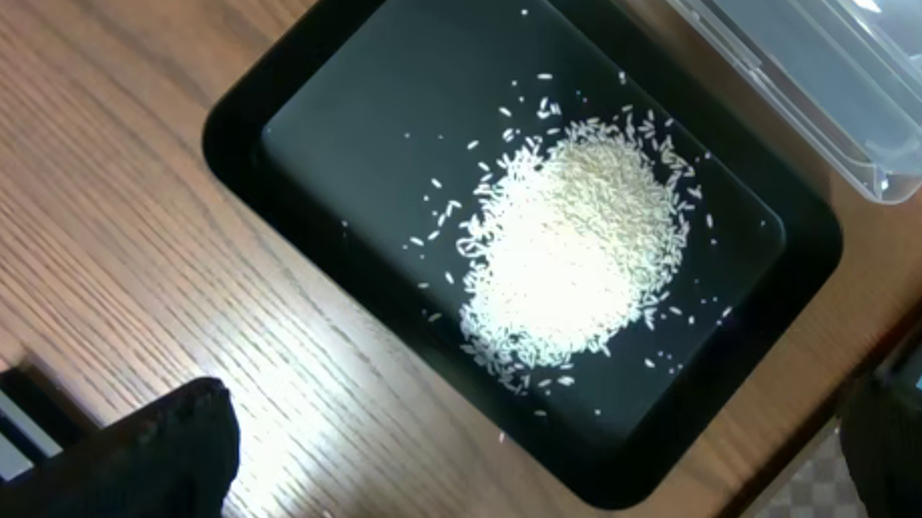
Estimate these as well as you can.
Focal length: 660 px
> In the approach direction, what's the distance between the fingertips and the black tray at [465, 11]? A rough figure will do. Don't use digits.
eleven inches
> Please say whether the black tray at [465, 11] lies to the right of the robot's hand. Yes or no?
no
